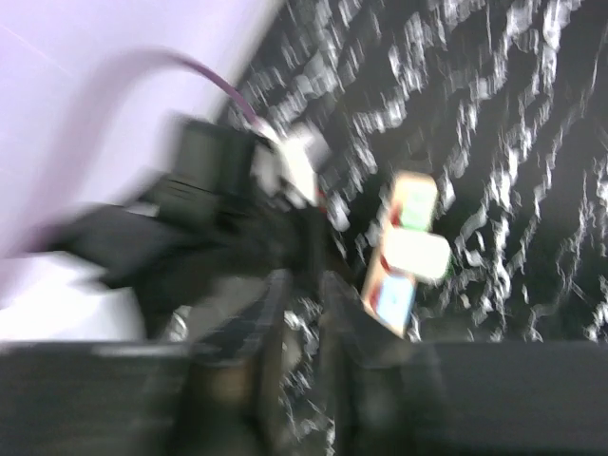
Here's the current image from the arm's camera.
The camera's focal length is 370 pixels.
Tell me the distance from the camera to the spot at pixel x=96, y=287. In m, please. Approximately 0.170 m.
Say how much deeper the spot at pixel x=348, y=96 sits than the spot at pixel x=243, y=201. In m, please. Approximately 0.221 m.
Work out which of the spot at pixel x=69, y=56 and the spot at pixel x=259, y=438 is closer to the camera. The spot at pixel x=259, y=438.
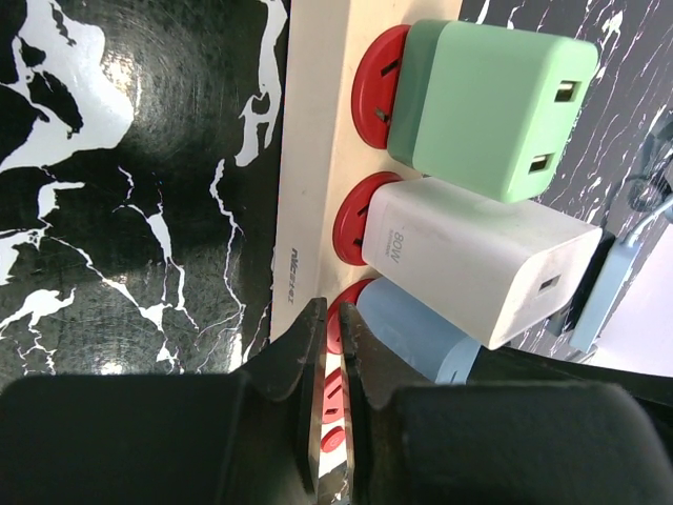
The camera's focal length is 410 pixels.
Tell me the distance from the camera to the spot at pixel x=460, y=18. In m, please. Approximately 0.172 m.
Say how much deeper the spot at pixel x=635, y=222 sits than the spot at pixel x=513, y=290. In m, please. Approximately 0.434 m.
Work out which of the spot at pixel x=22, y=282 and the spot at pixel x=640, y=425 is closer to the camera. The spot at pixel x=640, y=425.
